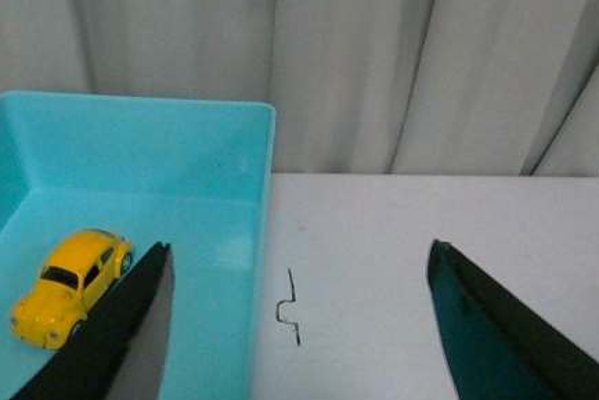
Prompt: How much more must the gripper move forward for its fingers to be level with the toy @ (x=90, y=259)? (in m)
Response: roughly 0.217 metres

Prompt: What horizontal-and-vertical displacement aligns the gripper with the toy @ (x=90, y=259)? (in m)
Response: left 0.116 metres; down 0.207 metres

